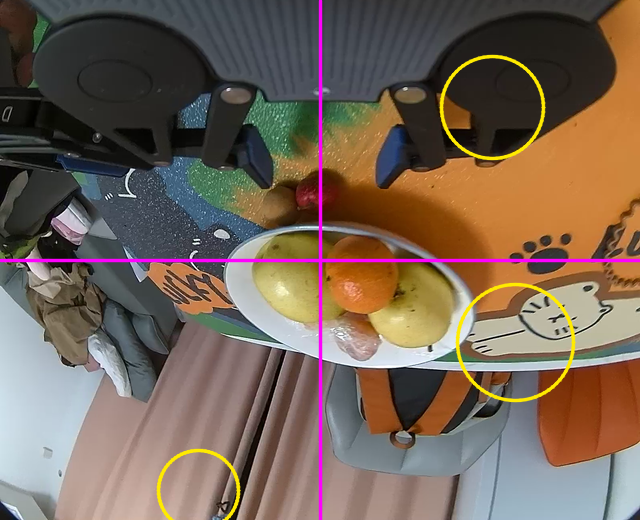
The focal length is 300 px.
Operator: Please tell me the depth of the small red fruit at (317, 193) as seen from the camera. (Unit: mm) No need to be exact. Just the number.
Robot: 173
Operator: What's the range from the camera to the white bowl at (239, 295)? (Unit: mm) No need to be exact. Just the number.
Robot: 255
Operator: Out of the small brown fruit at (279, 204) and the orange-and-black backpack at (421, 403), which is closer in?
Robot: small brown fruit
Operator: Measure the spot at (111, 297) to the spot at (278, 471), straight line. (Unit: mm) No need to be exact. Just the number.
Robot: 1419
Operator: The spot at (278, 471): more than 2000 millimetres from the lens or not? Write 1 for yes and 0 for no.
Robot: 0
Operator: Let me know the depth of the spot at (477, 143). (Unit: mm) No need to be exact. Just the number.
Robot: 80
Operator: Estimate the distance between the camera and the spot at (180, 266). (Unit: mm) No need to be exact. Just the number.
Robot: 320
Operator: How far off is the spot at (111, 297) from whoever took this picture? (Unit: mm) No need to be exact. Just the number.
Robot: 1527
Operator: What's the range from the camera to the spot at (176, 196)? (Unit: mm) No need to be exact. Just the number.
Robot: 231
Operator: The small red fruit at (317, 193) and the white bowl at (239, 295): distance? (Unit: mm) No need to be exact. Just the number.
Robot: 130
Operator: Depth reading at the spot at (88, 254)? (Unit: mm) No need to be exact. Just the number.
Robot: 1205
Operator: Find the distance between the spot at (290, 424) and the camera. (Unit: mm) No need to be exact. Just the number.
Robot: 1275
